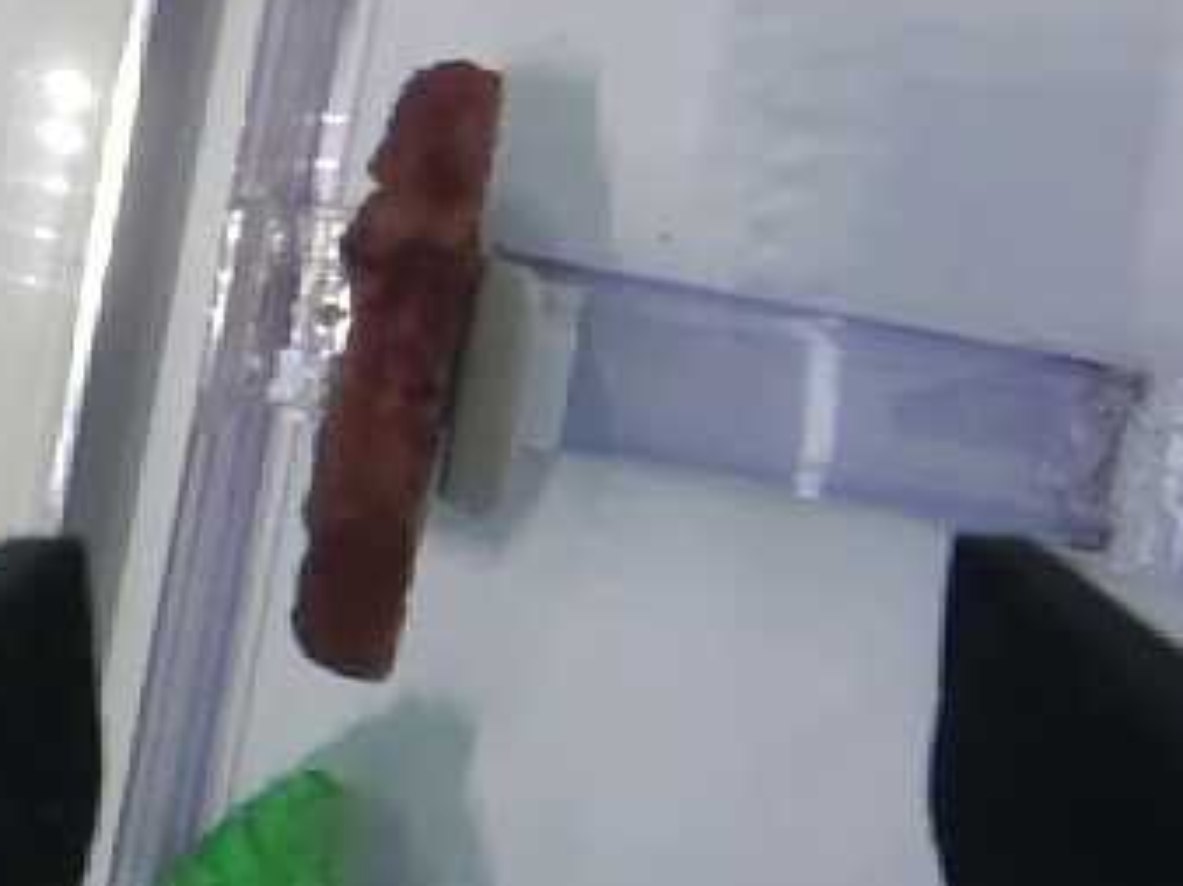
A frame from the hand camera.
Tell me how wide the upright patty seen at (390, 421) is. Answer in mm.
15 mm
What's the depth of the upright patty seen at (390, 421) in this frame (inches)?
8.3 in
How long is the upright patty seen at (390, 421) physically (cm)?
8.6 cm
